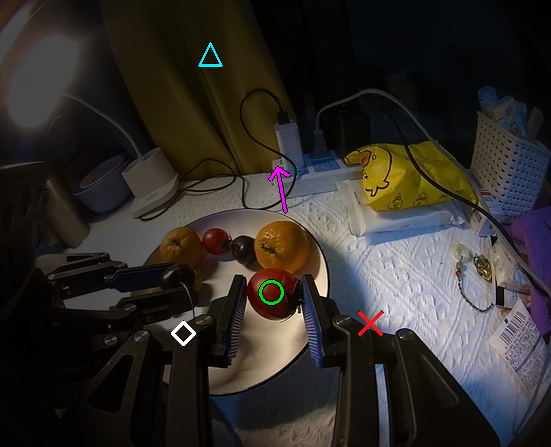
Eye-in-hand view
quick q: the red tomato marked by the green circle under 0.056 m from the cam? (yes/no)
No
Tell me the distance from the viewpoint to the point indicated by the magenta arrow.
0.286 m
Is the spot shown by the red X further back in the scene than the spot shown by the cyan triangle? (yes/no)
No
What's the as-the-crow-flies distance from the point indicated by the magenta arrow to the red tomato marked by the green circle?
0.212 m
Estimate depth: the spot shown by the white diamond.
0.068 m
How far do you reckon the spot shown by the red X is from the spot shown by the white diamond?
0.130 m
